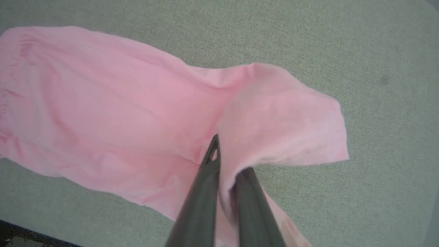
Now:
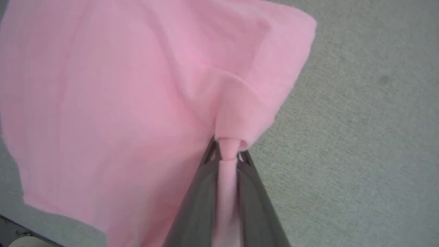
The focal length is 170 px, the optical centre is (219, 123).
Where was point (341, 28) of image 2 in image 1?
[243, 30]
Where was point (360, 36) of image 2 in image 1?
[262, 32]
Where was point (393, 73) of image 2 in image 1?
[299, 57]
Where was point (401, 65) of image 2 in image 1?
[306, 47]
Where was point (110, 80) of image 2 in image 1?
[64, 108]
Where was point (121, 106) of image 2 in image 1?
[74, 125]
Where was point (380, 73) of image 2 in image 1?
[285, 60]
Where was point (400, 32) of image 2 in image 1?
[304, 19]
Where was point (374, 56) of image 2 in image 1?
[277, 46]
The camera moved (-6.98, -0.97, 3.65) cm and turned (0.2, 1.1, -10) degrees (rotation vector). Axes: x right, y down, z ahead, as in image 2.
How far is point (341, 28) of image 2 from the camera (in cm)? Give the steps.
Match in image 1: (243, 30)
Lens distortion: small
Without the rotation = (243, 30) rotated by (-0.2, -1.1, 10) degrees = (255, 36)
Disparity in x = 255 - 341 = -86 px
Pixels from centre = 255 - 219 = 36 px
Depth = (focal length * move right - pixels from centre * move ahead) / disparity = (170 * (-6.98) - 36 * 3.65) / (-86) = (-1186.6 - 131.4) / (-86) = -1318 / (-86) = 15.3 cm
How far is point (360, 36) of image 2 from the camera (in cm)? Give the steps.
Match in image 1: (262, 32)
Lens distortion: too large to triangulate
Estimated depth: about 15.2 cm
